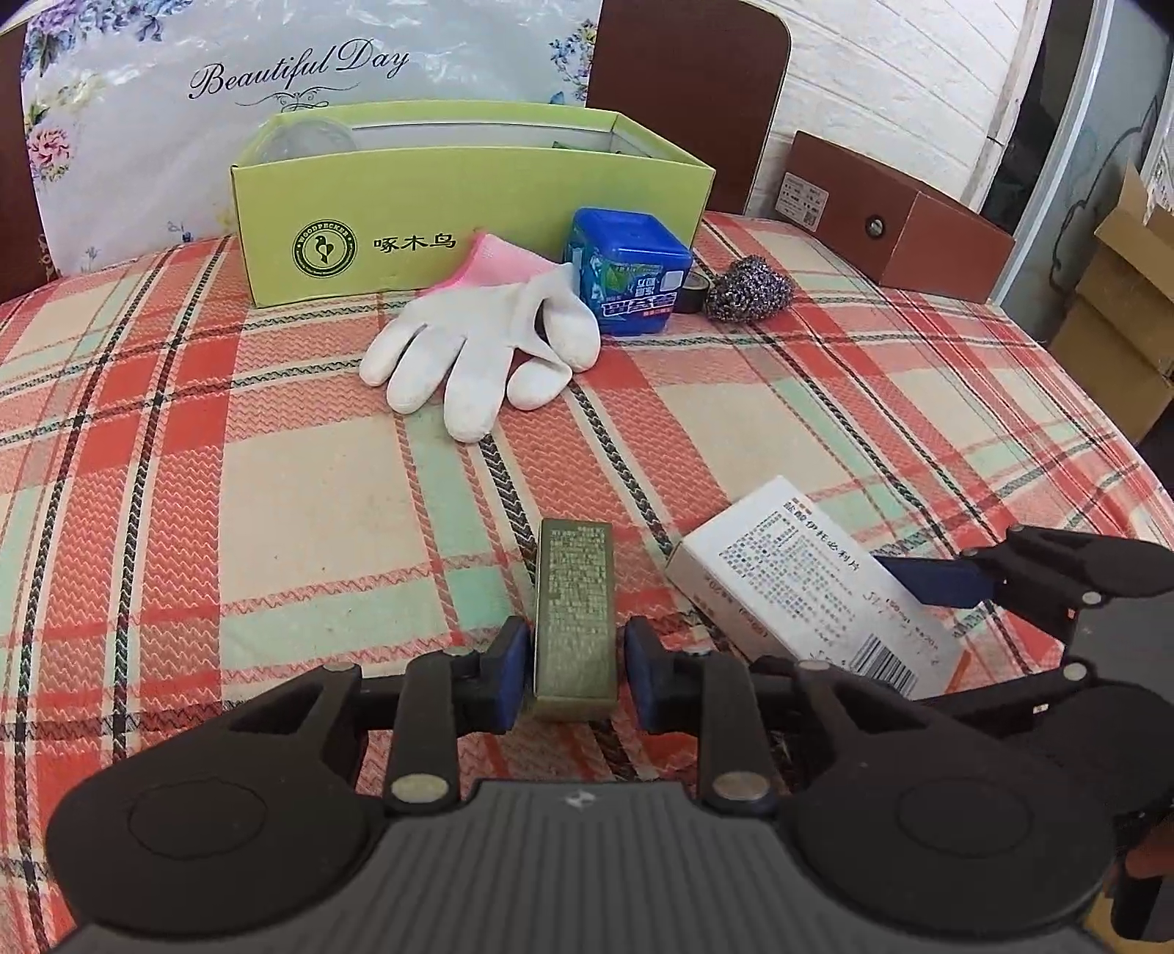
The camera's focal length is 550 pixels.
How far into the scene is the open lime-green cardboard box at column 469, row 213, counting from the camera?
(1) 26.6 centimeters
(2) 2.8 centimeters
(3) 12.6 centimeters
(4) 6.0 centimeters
(1)
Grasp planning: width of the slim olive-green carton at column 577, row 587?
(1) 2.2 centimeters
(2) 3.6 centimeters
(1)
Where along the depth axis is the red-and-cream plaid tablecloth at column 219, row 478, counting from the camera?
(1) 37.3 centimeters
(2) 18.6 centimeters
(2)
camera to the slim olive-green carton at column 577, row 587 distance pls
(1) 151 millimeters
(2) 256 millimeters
(1)
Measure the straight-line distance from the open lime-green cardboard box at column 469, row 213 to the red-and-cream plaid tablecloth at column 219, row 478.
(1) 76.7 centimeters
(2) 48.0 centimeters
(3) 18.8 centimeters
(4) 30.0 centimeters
(3)
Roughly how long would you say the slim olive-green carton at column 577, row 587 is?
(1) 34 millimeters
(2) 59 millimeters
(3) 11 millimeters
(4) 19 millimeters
(2)
